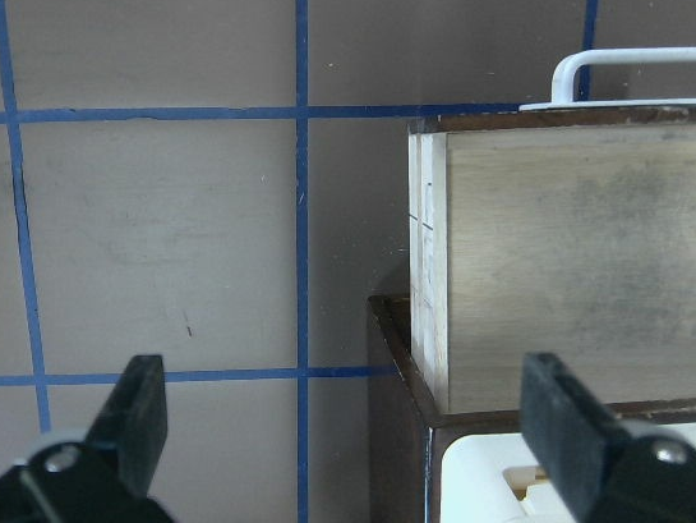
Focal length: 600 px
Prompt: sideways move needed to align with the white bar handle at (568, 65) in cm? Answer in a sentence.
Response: Centering the tool tip on the white bar handle at (568, 65) calls for a sideways translation of 14.2 centimetres right.

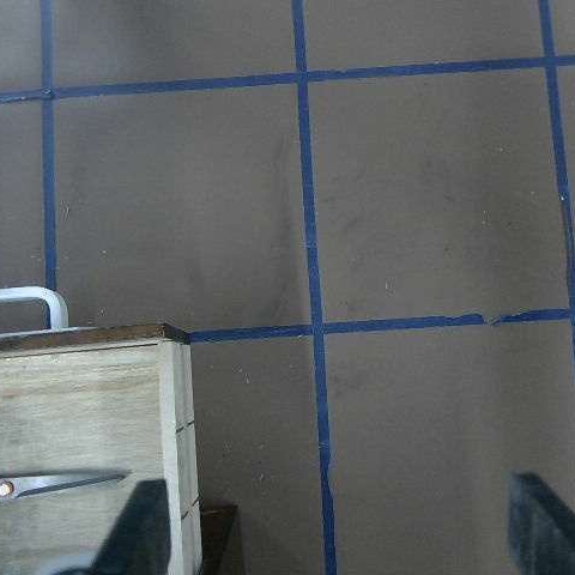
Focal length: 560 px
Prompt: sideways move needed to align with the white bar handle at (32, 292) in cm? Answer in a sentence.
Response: Centering the tool tip on the white bar handle at (32, 292) calls for a sideways translation of 18.5 centimetres left.

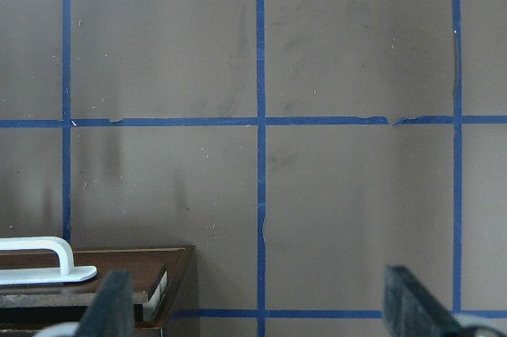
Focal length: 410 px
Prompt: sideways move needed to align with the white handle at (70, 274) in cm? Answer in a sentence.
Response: Centering the tool tip on the white handle at (70, 274) calls for a sideways translation of 15.4 centimetres left.

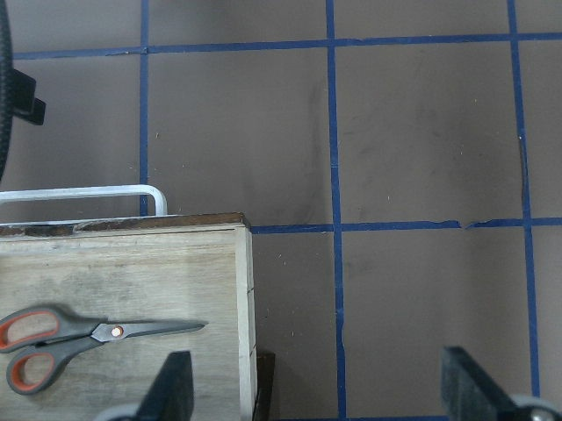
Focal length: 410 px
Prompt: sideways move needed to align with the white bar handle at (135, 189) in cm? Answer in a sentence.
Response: Centering the tool tip on the white bar handle at (135, 189) calls for a sideways translation of 14.7 centimetres left.

